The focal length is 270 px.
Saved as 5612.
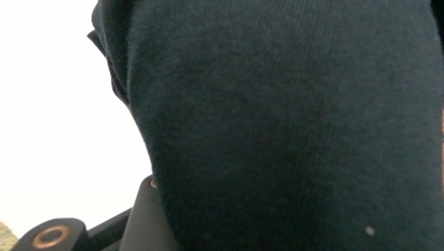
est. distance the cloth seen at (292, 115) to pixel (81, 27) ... 34.4 cm
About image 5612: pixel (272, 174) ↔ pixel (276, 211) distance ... 0.8 cm
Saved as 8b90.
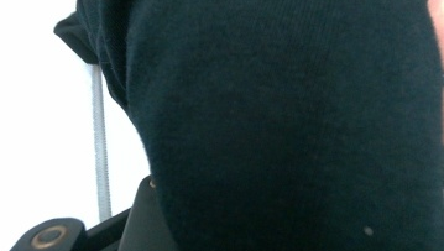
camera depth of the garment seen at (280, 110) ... 5.8 cm
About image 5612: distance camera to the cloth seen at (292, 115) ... 5.2 cm
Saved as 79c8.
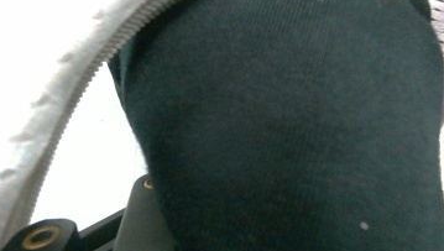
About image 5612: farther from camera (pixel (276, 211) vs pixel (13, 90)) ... pixel (13, 90)
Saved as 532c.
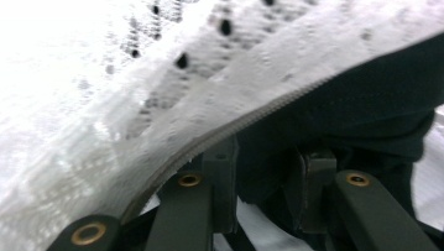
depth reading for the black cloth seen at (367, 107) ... 7.6 cm
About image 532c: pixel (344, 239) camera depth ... 6.9 cm
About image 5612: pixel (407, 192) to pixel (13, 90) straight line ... 33.7 cm
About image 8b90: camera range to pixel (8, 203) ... 19.8 cm
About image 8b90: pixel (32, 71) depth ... 22.3 cm
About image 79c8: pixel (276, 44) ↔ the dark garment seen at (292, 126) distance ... 1.9 cm
